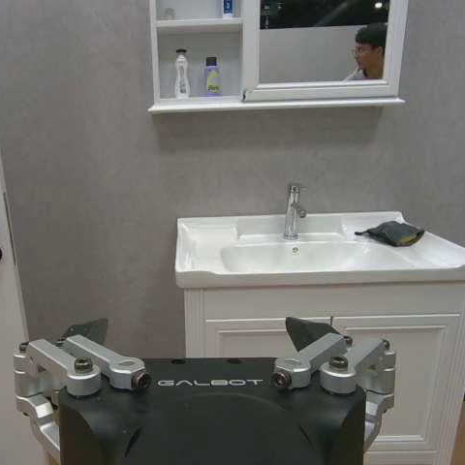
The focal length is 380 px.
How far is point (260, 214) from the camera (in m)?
1.377
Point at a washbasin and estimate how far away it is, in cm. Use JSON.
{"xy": [225, 251], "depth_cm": 124.8}
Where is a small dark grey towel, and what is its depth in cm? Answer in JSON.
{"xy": [399, 234], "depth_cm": 118.1}
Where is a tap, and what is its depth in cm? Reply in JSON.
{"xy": [295, 212], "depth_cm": 129.0}
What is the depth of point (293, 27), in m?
1.143
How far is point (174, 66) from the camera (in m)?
1.253
